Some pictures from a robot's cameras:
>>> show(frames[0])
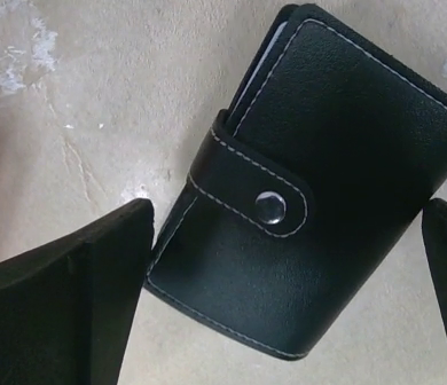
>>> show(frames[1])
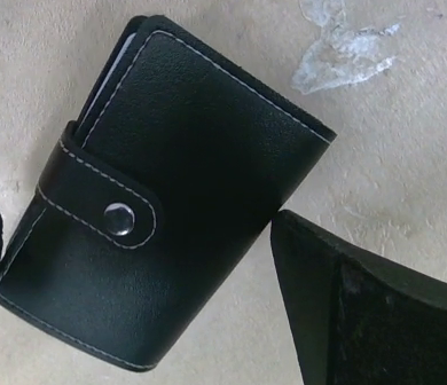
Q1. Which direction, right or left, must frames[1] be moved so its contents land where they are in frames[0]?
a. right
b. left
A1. a

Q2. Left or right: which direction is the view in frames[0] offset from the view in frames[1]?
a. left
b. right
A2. a

